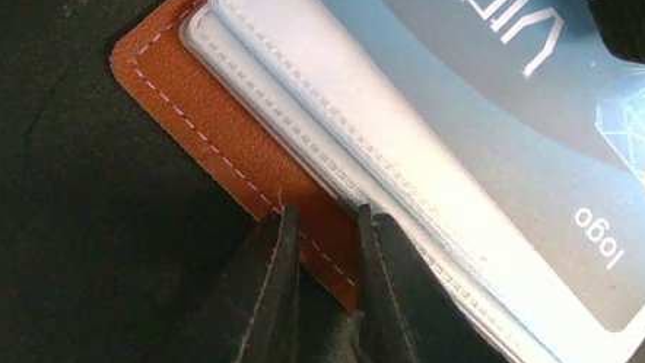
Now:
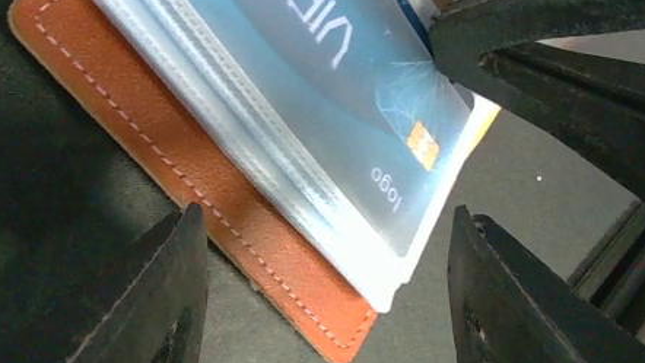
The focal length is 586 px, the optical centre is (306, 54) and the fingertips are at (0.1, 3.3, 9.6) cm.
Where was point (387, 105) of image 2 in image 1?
[614, 126]
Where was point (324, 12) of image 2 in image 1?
[517, 4]
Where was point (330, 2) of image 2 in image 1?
out of view
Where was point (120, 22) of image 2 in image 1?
[215, 66]
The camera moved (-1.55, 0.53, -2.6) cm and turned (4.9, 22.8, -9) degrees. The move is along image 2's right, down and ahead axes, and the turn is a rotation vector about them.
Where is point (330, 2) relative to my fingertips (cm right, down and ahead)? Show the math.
In image 1: out of view, so can't triangulate
Depth ≈ 13.9 cm
Right of the camera = (x − centre x) × depth / focal length = (330 − 306) × 13.9 / 586 = 0.6 cm
Down from the camera = (y − centre y) × depth / focal length = (2 − 54) × 13.9 / 586 = -1.2 cm
From the fingertips = (right, down, depth) − fingertips = (0.6, -1.2, 13.9) − (0.1, 3.3, 9.6) = (0.5, -4.5, 4.3) cm
Between the fingers? no
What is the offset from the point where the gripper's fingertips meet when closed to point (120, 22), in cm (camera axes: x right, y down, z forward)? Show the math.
In image 1: (215, 66)
Lens distortion: small
Corrected for the turn = (215, 66) rotated by (-4.9, -22.8, 9) degrees = (-60, 85)
Shift in x = -60 − 120 = -180 px
Pixels from centre = -60 − 306 = -366 px
Depth = (focal length × move right − pixels from centre × move ahead) / shift = (586 × (-1.55) − (-366) × (-2.6)) / (-180) = (-908.3 − 951.6) / (-180) = -1859.9 / (-180) = 10.3 cm
Right of the camera = (x − centre x) × depth / focal length = (120 − 306) × 10.3 / 586 = -3.3 cm
Down from the camera = (y − centre y) × depth / focal length = (22 − 54) × 10.3 / 586 = -0.6 cm
From the fingertips = (right, down, depth) − fingertips = (-3.3, -0.6, 10.3) − (0.1, 3.3, 9.6) = (-3.4, -3.9, 0.7) cm
Between the fingers? no
